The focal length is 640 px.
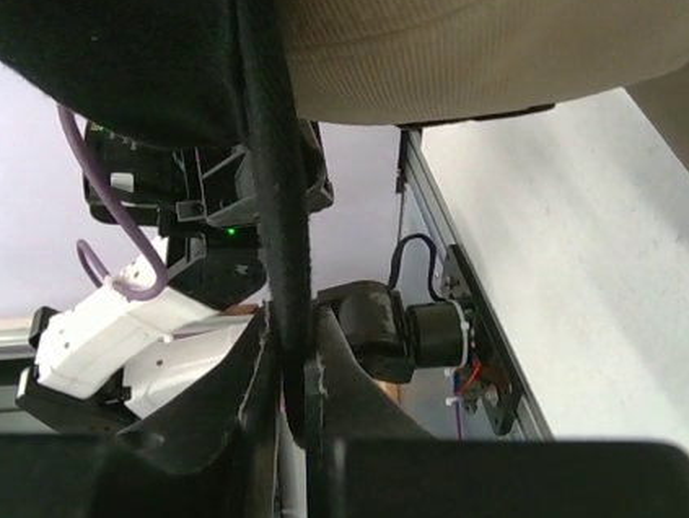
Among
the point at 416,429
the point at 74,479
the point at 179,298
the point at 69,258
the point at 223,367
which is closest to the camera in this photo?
the point at 74,479

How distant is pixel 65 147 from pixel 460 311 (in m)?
0.520

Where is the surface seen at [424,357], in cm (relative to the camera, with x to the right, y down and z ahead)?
(7.3, 9.1, 59.3)

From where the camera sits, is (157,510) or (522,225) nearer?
(157,510)

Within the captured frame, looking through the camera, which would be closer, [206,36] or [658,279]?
[206,36]

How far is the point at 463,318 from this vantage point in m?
0.598

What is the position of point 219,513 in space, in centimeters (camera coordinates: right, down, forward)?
(-1.4, 2.7, 6.8)

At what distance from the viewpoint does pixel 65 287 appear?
2.985 feet

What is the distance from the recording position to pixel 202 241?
0.433 meters

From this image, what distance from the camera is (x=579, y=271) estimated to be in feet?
1.362

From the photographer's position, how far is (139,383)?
1.947 ft

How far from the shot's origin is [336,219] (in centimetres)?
91.0

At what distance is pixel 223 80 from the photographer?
9.3 centimetres

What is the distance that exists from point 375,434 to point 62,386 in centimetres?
54.7

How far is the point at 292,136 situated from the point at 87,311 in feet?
1.583

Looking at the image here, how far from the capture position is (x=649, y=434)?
349 mm

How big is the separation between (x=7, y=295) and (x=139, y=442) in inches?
37.66

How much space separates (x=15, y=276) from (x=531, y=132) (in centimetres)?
74.1

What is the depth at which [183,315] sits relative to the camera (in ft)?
1.621

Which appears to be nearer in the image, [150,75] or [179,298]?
[150,75]

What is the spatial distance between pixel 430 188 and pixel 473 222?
0.490 feet

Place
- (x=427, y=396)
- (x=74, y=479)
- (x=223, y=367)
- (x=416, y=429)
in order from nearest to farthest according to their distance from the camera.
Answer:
(x=74, y=479) < (x=416, y=429) < (x=223, y=367) < (x=427, y=396)

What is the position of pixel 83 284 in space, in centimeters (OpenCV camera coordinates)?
(-37.7, 3.6, 91.0)
